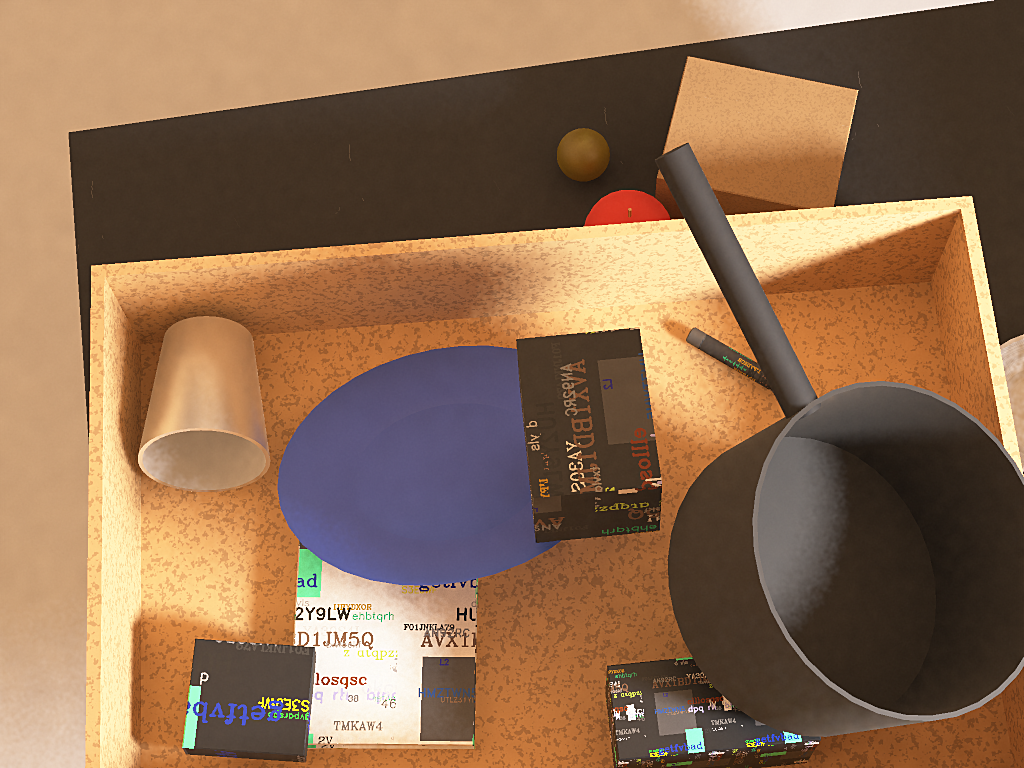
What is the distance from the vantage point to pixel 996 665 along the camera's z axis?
112.0 cm

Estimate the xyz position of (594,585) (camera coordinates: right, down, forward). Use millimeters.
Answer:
(57, 140, 1307)

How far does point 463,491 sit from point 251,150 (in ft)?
1.14

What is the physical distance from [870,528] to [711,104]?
345 mm

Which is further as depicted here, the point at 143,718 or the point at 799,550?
the point at 143,718

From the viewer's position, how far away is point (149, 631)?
1.30 m

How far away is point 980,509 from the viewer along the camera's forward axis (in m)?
1.18

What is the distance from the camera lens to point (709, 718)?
1.19 meters

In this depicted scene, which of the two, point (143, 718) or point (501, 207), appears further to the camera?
point (501, 207)

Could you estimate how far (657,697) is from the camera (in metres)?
1.20

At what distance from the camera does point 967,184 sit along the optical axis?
1417 millimetres

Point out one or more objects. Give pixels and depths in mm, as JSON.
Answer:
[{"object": "pot", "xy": [844, 537], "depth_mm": 1209}, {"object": "cup", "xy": [209, 398], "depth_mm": 1278}]

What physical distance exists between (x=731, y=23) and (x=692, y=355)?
1.25m

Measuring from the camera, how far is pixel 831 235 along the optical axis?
1.30 metres

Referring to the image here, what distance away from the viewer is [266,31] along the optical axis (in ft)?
8.32

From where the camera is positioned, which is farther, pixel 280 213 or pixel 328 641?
pixel 280 213

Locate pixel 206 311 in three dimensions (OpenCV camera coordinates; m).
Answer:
(-0.217, -0.052, 1.341)

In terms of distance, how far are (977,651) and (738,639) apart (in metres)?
0.17
